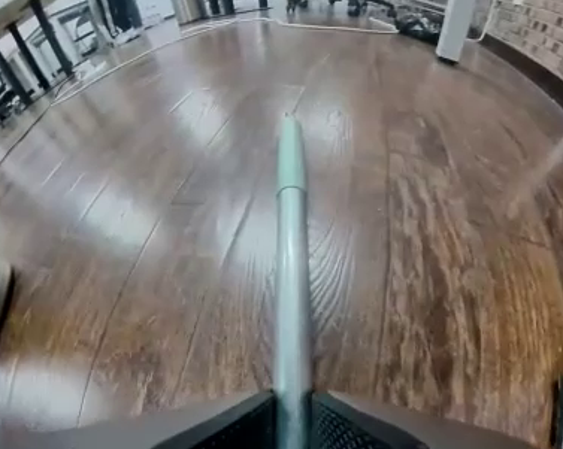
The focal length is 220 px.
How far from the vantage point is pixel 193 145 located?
23.0 cm

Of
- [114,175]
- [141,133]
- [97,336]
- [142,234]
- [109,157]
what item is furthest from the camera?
[141,133]

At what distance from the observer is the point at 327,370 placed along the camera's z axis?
0.315 feet

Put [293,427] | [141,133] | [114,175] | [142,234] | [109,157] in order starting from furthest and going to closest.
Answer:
[141,133] > [109,157] > [114,175] > [142,234] > [293,427]

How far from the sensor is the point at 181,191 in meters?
0.188

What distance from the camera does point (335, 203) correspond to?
16.5cm

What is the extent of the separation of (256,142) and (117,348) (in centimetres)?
20.5

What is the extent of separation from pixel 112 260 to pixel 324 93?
30.1 cm

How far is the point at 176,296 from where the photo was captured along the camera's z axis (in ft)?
0.426

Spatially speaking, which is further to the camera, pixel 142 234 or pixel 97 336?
pixel 142 234

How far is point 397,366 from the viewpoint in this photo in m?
0.093

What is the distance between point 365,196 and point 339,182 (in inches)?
0.90

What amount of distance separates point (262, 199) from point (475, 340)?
0.173m

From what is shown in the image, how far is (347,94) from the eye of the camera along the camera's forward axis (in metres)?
0.283

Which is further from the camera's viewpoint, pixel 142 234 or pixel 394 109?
pixel 394 109

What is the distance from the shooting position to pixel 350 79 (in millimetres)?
318

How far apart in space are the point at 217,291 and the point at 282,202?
0.077 m

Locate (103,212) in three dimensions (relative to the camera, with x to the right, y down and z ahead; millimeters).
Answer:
(-166, -19, 186)

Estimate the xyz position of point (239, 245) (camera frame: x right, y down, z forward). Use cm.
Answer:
(-2.8, 1.3, 14.9)

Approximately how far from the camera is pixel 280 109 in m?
0.261

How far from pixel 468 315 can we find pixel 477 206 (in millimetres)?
102

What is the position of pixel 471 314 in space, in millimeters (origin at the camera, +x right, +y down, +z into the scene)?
(118, 49, 105)
